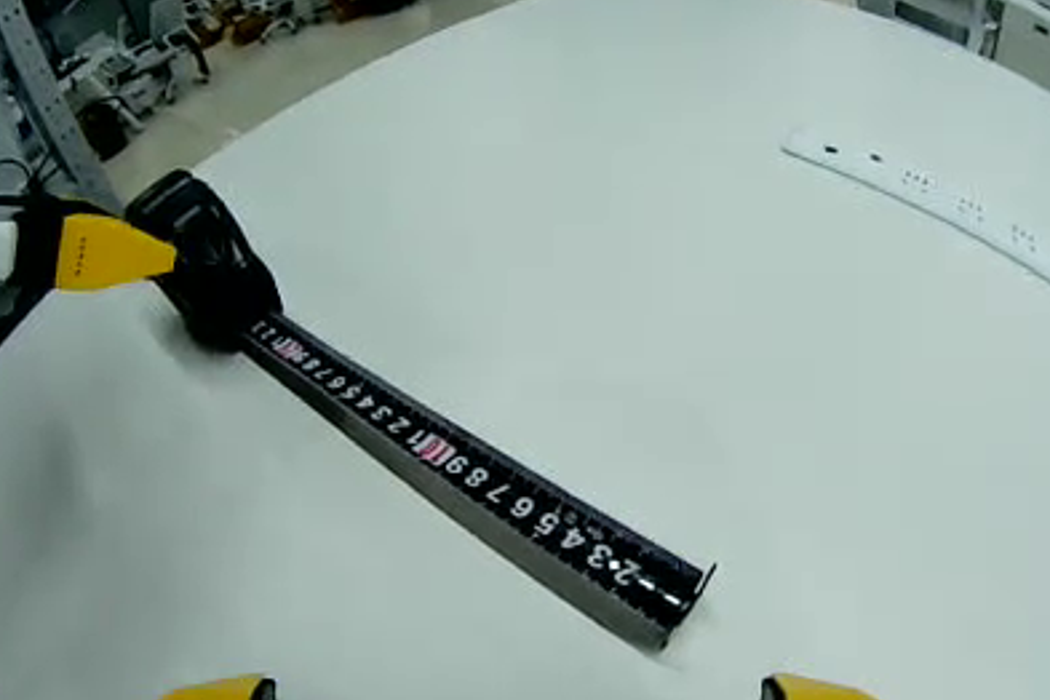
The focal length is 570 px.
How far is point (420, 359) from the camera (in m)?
0.239
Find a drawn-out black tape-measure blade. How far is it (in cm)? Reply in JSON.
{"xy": [626, 581], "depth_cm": 15.8}
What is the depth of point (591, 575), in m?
0.161
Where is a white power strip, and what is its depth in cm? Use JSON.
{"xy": [917, 188], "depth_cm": 28.3}
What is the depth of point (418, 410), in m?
0.210
